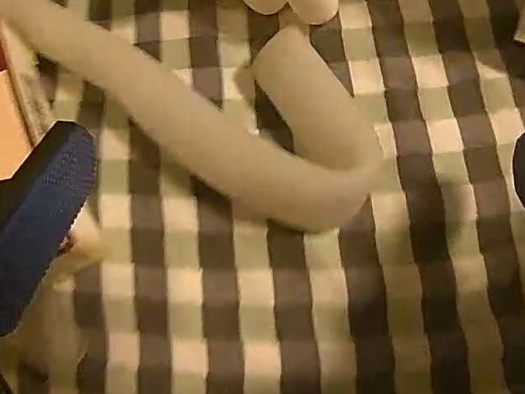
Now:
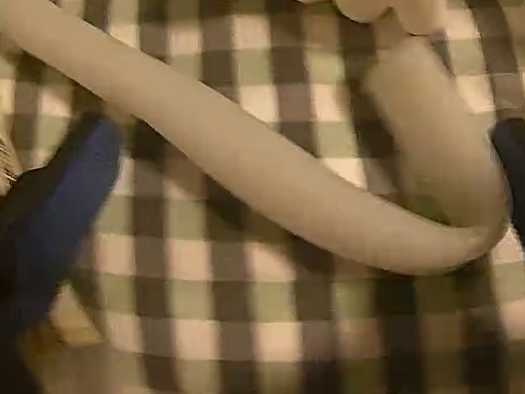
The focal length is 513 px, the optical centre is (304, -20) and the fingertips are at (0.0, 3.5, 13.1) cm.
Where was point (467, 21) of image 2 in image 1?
[361, 12]
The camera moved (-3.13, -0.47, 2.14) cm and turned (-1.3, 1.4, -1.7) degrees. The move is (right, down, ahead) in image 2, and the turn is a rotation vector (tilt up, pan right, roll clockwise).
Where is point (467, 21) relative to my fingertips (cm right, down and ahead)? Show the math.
In image 1: (361, 12)
Lens distortion: small
With the camera's turn undone = (361, 12) rotated by (1.3, -1.4, 1.7) degrees = (347, 2)
Shift in x = 347 - 467 = -120 px
Pixels from centre = 347 - 304 = 43 px
Depth = (focal length * move right - pixels from centre * move ahead) / shift = (513 * (-3.13) - 43 * 2.14) / (-120) = (-1605.69 - 92.02) / (-120) = -1697.71 / (-120) = 14.1 cm
Right of the camera ≈ 4.7 cm
Down from the camera ≈ 1.2 cm
From the fingertips = (right, down, depth) - fingertips = (4.7, 1.2, 14.1) - (0.0, 3.5, 13.1) = (4.7, -2.3, 1.0) cm
If I closed now, would that point be between the fingertips? no
